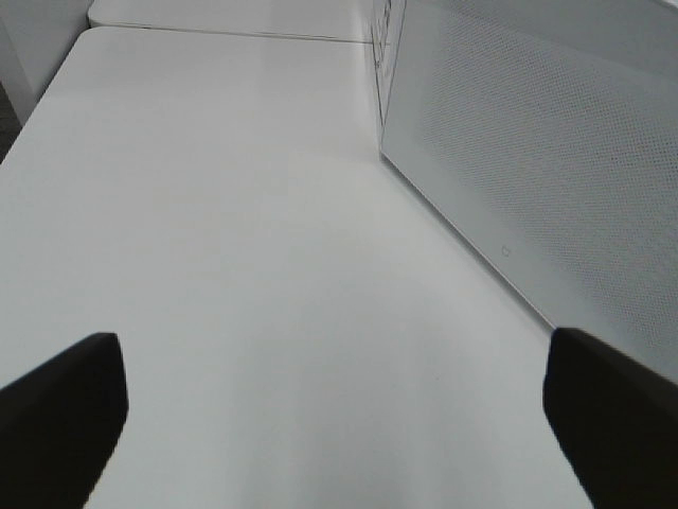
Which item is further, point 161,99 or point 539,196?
point 161,99

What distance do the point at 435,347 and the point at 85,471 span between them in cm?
31.0

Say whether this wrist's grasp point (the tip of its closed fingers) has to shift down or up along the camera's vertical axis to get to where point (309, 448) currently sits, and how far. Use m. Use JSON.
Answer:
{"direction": "down", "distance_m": 0.105}

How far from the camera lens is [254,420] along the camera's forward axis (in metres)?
0.340

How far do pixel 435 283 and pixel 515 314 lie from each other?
6.5 cm

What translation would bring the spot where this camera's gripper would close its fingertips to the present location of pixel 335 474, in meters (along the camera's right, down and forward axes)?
(-0.001, 0.116, 0.200)

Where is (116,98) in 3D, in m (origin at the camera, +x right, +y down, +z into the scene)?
(-0.236, -0.142, 0.564)

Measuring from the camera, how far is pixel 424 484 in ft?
1.051

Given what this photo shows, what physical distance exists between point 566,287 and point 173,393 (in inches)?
10.90

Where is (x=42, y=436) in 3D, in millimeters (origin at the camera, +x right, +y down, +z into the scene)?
(-49, 34, 89)

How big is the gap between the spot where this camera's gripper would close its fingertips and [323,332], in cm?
27.0

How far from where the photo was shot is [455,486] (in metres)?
0.321

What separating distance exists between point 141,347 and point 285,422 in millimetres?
116

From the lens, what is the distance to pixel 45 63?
58.3 centimetres

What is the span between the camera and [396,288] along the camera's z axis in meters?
0.419

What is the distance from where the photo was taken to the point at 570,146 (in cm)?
32.0

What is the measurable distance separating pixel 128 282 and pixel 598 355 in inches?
14.60

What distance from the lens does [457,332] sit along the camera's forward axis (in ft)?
1.297

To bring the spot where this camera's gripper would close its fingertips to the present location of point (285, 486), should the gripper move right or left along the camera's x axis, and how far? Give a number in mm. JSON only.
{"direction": "left", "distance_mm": 31}

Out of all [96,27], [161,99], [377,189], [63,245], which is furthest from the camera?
[96,27]

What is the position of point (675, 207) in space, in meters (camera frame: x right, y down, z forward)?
(0.175, -0.012, 0.273)

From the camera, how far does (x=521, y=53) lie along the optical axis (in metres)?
0.330

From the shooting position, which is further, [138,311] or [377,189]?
[377,189]

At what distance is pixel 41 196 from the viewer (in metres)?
0.463

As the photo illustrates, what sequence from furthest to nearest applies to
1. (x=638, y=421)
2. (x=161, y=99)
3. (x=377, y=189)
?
(x=161, y=99), (x=377, y=189), (x=638, y=421)

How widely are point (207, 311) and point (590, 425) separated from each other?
1.068 ft

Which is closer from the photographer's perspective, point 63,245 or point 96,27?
point 63,245
